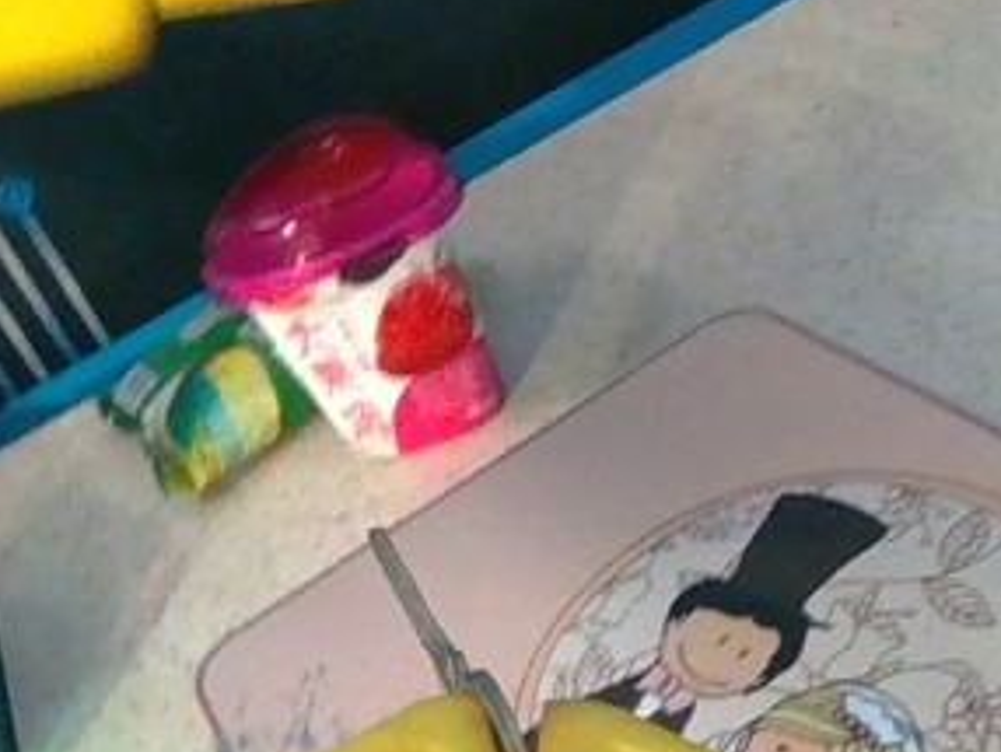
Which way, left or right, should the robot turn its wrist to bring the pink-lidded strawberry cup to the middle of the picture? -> left
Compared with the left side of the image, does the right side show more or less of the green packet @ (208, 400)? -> less
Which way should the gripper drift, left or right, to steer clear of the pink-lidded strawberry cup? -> right
